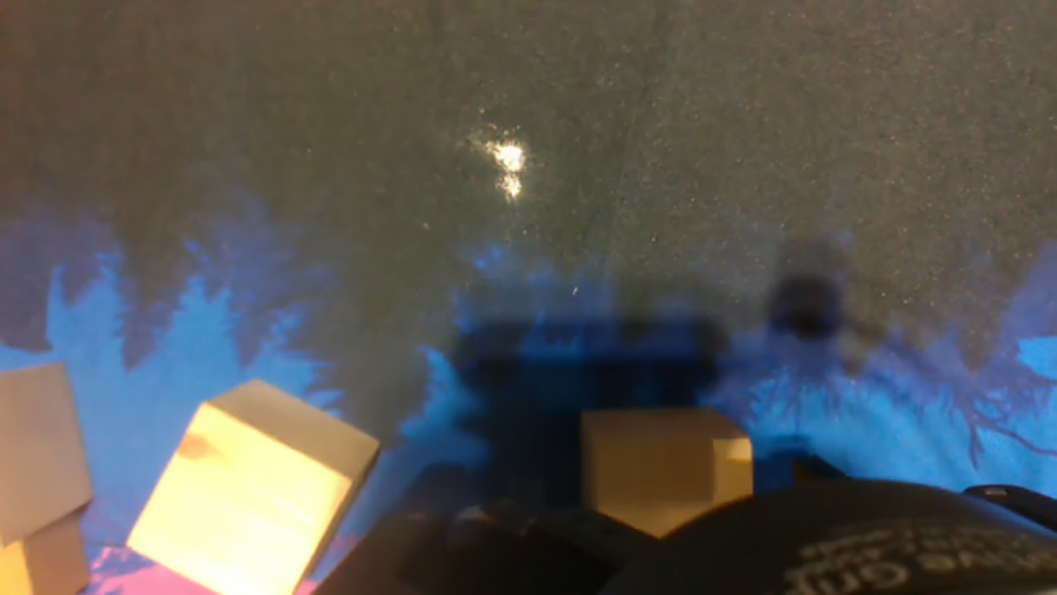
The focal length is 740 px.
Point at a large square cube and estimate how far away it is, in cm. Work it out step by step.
Pixel: (45, 481)
Opposite edges: (46, 366), (46, 526)
Apparent size = 526 − 366 = 160 px
Real size ≈ 5.3 cm
Depth = focal length × real size / apparent size = 740 × 5.3 / 160 = 24.5 cm
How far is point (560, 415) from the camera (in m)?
0.276
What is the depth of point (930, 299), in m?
0.279
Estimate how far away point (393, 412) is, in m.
0.273
